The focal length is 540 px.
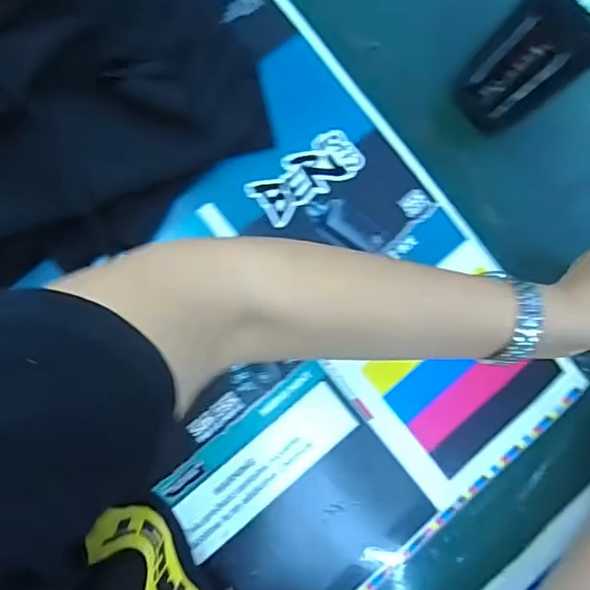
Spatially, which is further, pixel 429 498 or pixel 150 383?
pixel 429 498

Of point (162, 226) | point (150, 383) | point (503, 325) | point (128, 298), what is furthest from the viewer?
point (162, 226)

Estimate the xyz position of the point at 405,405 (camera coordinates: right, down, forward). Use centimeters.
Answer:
(8.1, 8.3, 41.0)

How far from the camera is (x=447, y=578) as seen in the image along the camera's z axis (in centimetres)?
39.6

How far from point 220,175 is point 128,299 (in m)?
0.181

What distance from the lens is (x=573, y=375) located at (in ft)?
1.429

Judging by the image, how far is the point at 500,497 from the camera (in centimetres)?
41.4

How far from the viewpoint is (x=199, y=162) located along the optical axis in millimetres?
382

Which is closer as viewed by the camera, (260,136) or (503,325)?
(503,325)

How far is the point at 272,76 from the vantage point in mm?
412

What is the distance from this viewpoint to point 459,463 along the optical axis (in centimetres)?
41.1

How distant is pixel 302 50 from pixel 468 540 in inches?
15.15

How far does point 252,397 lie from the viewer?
390 millimetres

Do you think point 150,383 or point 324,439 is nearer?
point 150,383

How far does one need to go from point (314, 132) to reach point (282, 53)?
0.062m

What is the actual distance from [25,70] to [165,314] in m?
0.170

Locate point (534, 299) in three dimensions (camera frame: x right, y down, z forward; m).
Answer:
(0.137, 0.003, 0.323)

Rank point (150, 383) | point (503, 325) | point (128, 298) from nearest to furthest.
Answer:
point (150, 383), point (128, 298), point (503, 325)

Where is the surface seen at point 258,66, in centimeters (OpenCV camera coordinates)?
(-2.8, -16.9, 41.0)

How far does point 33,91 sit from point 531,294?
30.8 centimetres

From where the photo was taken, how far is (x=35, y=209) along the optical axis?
32.9 centimetres

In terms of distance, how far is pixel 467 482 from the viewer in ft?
1.346

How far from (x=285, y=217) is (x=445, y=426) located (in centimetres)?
19.7
